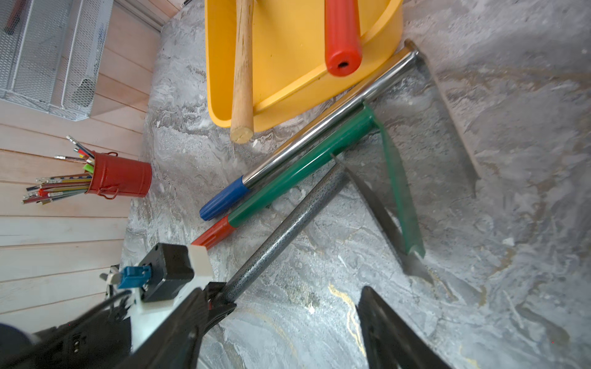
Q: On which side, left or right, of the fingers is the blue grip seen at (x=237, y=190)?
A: left
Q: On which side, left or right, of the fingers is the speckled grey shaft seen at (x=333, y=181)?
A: right
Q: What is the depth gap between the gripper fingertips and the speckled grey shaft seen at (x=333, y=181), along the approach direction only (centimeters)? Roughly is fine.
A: 14
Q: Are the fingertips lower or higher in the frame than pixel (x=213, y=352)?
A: higher
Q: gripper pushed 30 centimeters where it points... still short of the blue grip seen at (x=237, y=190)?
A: nope
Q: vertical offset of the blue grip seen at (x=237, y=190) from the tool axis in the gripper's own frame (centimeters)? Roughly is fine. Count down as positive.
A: 6
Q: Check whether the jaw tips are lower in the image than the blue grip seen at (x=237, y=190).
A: yep
